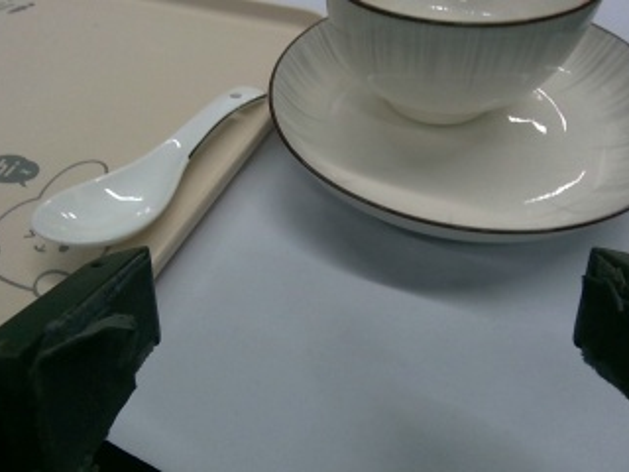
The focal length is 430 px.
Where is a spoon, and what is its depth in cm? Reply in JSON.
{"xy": [97, 211], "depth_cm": 18.1}
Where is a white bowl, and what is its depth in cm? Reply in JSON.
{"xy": [451, 58], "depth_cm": 15.4}
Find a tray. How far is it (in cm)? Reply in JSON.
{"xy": [57, 83], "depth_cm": 26.2}
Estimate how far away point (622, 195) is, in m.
0.169
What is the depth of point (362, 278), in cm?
17.3
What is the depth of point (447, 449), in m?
0.135
